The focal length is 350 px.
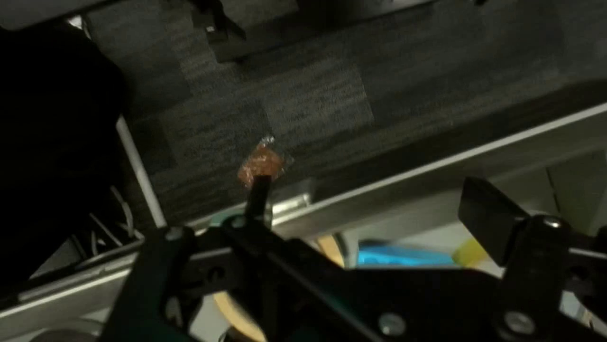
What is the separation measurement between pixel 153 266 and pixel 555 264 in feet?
0.339

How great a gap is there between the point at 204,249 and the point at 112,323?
37mm

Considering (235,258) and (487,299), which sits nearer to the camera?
(487,299)

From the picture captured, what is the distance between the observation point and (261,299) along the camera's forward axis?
99 mm

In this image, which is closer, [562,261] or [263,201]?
[562,261]

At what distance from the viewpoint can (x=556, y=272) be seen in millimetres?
85

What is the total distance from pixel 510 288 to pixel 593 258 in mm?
56

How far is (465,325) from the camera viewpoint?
0.251 ft

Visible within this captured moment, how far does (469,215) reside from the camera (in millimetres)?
154

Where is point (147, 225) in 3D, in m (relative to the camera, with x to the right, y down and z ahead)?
(-0.521, 0.176, 1.149)

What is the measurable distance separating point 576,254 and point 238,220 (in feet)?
0.356

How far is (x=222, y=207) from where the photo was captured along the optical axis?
111.4cm

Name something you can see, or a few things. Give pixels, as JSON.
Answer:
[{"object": "block", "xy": [403, 256]}]

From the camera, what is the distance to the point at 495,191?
0.140 metres

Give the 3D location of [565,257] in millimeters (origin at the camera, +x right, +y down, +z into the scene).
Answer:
(68, 22, 91)

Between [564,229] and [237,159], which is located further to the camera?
[237,159]

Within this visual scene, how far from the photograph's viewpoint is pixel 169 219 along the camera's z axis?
3.748ft

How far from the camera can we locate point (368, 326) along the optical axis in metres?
0.067
